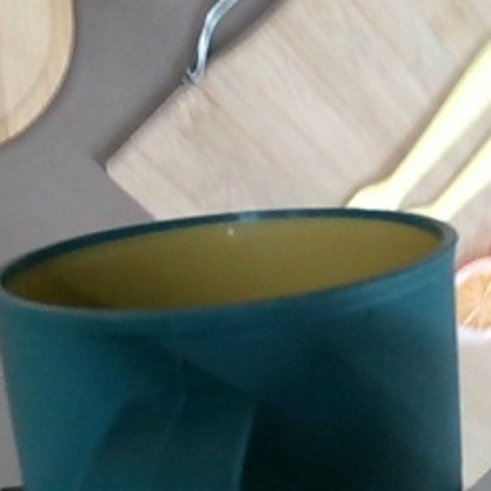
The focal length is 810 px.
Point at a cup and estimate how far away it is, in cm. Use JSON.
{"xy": [235, 383], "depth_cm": 10.7}
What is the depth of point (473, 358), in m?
0.519
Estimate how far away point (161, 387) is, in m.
0.108
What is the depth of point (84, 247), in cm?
15.9
